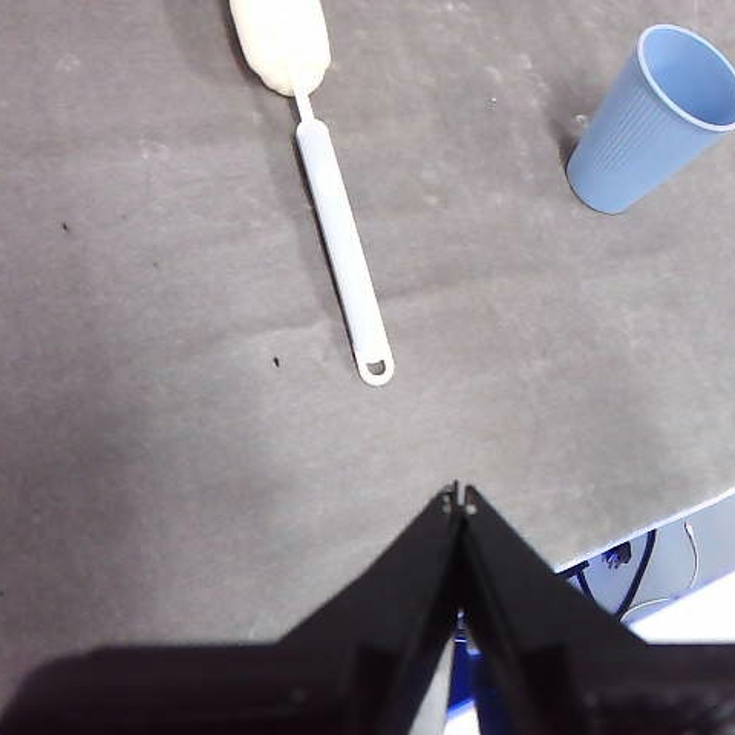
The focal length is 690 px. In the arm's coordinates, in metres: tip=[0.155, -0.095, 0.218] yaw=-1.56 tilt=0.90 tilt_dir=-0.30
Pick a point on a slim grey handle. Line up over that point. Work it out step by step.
Slim grey handle: at (339, 239)
Where the gripper would land: (283, 641)
Offset right in the image ≈ 0.003 m
Offset up in the image ≈ 0.208 m
Image right, in the arm's axes = (cos(yaw), sin(yaw)) = (cos(-1.56), sin(-1.56)) = (0.011, -1.000)
Image up, in the arm's axes = (-sin(yaw), cos(yaw)) = (1.000, 0.011)
Move = offset right × image right + offset up × image up = 0.003 × (0.011, -1.000) + 0.208 × (1.000, 0.011) = (0.208, -0.001) m
Goal = tip + move = (0.155, -0.095) + (0.208, -0.001) = (0.363, -0.096) m
Length of the move = √(0.208² + (-0.001)²) = 0.208 m
Lined up before moving (within 0.02 m)? 0.208 ≥ 0.02, so no
